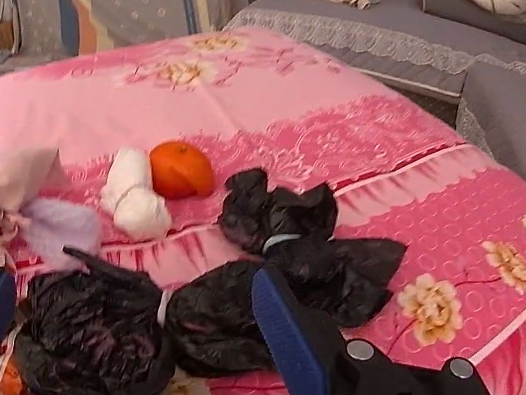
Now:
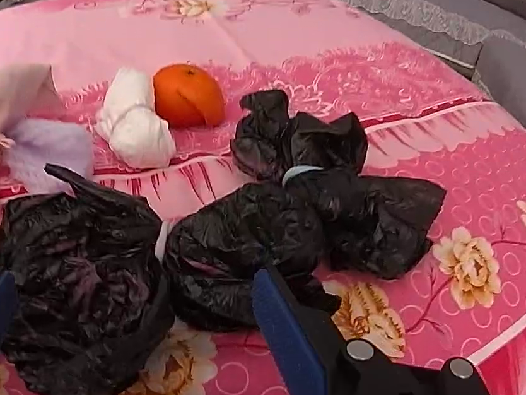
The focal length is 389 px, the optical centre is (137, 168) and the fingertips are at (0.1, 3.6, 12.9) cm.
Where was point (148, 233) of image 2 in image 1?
[151, 303]
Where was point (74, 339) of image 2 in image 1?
[97, 389]
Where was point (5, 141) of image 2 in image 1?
[23, 220]
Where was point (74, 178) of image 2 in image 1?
[88, 258]
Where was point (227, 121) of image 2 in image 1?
[217, 191]
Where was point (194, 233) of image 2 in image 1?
[188, 301]
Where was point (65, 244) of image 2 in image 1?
[86, 315]
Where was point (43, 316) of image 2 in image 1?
[71, 372]
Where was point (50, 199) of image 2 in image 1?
[69, 276]
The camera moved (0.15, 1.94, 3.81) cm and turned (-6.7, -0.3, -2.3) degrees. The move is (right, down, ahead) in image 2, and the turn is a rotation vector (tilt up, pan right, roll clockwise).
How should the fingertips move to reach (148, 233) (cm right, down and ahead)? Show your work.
In image 1: (151, 303)
Lens distortion: too large to triangulate
Depth by eye ≈ 16.0 cm
Right of the camera = (x - centre x) × depth / focal length = (148 - 137) × 16.0 / 389 = 0.5 cm
Down from the camera = (y - centre y) × depth / focal length = (233 - 168) × 16.0 / 389 = 2.7 cm
Offset = (right, down, depth) - fingertips = (0.5, 2.7, 16.0) - (0.1, 3.6, 12.9) = (0.4, -0.9, 3.1) cm
Is that point where the fingertips would close? no
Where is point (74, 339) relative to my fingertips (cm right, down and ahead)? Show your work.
In image 1: (97, 389)
Lens distortion: too large to triangulate
Depth by eye ≈ 12.0 cm
Right of the camera ≈ -2.1 cm
Down from the camera ≈ 5.7 cm
Offset = (right, down, depth) - fingertips = (-2.1, 5.7, 12.0) - (0.1, 3.6, 12.9) = (-2.2, 2.1, -0.9) cm
Is that point where the fingertips would close? maybe
